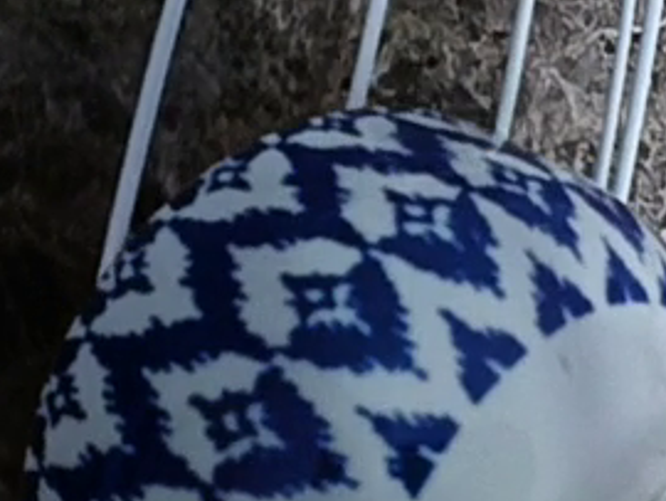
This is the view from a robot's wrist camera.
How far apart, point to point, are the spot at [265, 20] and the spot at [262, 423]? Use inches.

3

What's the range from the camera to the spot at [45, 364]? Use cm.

13

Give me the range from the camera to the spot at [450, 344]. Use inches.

3

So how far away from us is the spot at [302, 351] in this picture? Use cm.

8

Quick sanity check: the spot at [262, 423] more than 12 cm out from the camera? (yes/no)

No

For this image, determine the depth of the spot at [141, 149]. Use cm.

13

